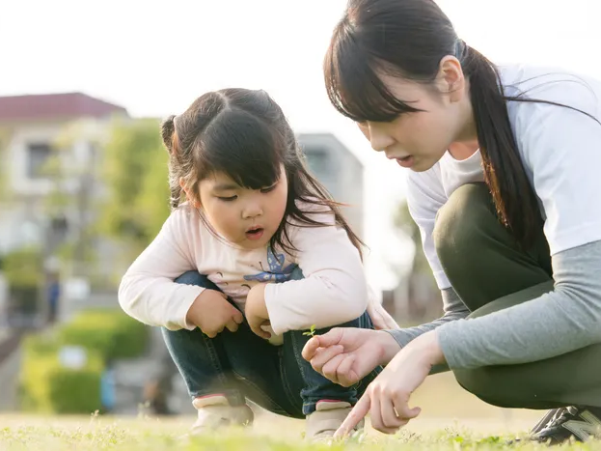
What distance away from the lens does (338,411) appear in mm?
2302

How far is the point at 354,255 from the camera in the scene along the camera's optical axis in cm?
237

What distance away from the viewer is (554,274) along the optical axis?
1.91 m

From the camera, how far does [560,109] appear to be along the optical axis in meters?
1.99

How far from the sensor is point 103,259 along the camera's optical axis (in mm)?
26295

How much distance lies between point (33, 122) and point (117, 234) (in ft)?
21.1

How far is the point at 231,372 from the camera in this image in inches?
101

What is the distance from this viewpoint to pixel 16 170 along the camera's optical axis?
28486mm

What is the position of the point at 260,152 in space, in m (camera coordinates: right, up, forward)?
(-0.10, 0.19, 2.33)

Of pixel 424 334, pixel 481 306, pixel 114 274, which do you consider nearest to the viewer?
pixel 424 334

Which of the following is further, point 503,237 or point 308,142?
point 308,142

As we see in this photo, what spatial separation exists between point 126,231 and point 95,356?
15.3ft

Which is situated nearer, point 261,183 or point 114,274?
point 261,183

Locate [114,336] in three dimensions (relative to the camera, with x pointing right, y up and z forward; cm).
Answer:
(-436, -259, 2159)

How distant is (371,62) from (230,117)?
0.52m

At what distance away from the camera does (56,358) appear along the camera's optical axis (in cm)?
2081

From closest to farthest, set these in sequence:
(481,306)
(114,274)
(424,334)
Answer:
(424,334)
(481,306)
(114,274)

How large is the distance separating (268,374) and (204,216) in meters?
0.47

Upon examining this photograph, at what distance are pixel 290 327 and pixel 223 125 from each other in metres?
0.54

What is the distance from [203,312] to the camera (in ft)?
7.87

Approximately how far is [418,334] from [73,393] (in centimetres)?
1847

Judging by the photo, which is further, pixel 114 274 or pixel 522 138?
pixel 114 274

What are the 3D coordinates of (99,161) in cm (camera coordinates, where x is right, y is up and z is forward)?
(-577, 183, 2653)
